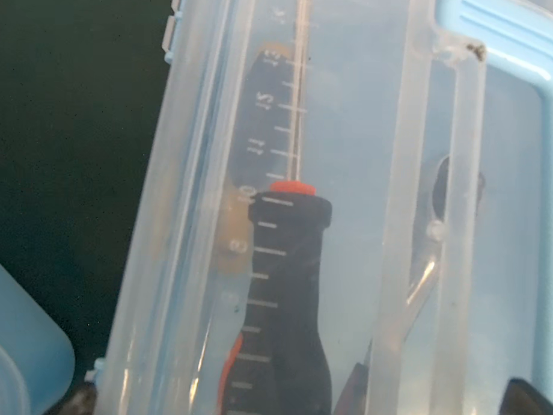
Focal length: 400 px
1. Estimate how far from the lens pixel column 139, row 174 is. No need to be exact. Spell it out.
Two hundred three millimetres
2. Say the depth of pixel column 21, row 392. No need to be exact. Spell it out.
One hundred thirty-two millimetres
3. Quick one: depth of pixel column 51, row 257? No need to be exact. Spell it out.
One hundred ninety-six millimetres
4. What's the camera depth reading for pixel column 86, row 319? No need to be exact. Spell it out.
One hundred ninety-five millimetres
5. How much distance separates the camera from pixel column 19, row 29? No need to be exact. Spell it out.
Two hundred five millimetres
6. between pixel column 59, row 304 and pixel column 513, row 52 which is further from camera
Pixel column 59, row 304
